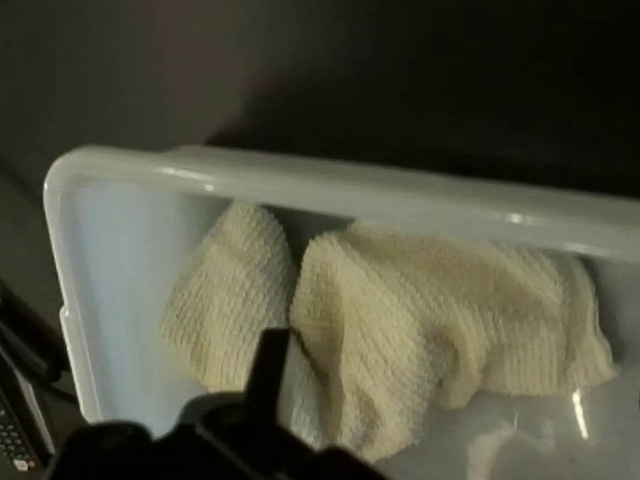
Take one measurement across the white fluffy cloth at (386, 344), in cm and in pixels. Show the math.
Real span ≈ 24.2 cm
Edge pixels: (167, 311), (609, 379)
Apparent span = √((609 − 167)² + (379 − 311)²) = 447 px
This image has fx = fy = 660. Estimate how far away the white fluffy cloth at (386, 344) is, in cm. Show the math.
Distance from the camera = focal length × real span ÷ apparent span = 660 × 24.2 ÷ 447 = 35.7 cm
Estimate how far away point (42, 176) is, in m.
0.486
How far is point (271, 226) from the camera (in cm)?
36.9
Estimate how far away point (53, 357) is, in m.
0.566
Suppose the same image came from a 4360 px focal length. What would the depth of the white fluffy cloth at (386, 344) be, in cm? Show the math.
Distance from the camera = focal length × real span ÷ apparent span = 4360 × 24.2 ÷ 447 = 236.0 cm
